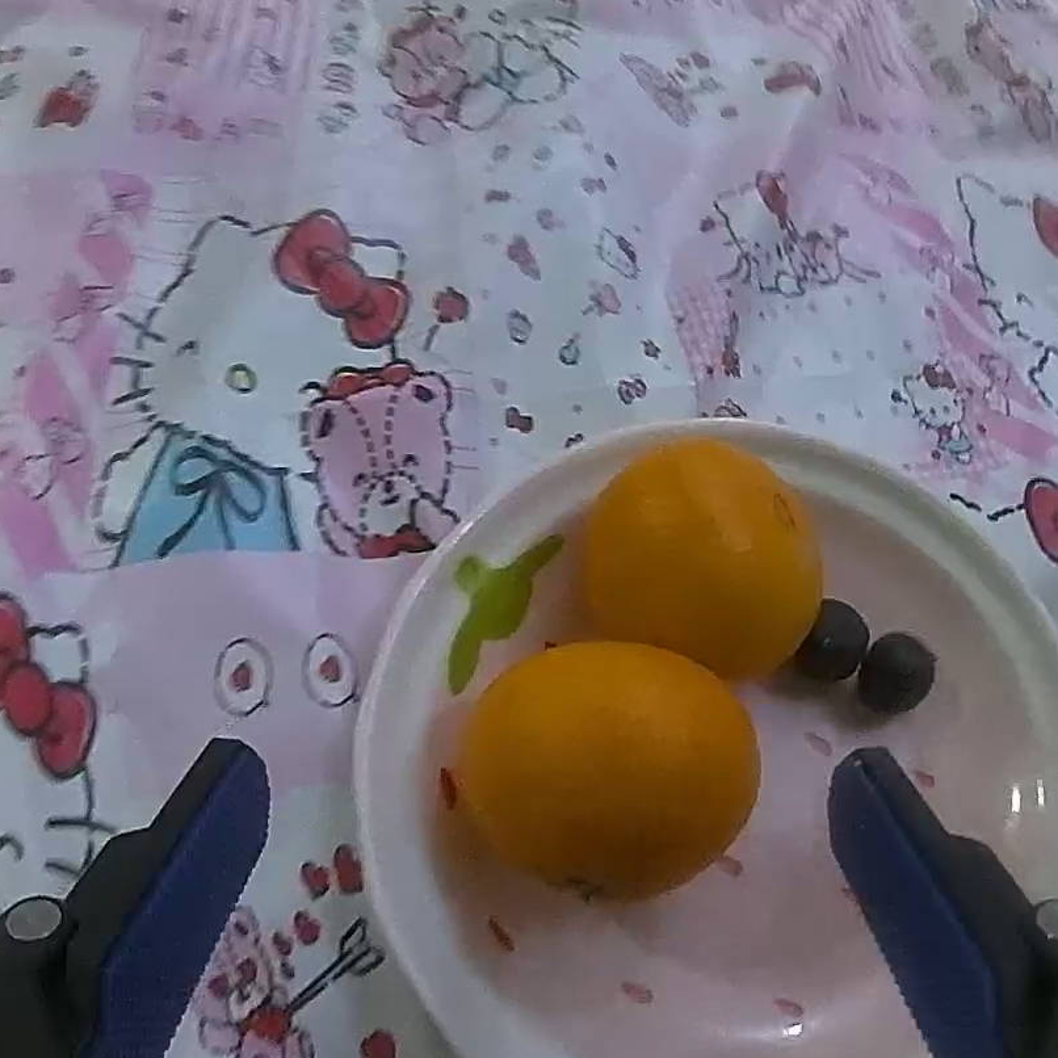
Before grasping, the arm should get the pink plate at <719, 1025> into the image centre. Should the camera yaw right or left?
right
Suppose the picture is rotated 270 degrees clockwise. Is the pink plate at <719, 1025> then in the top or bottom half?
top
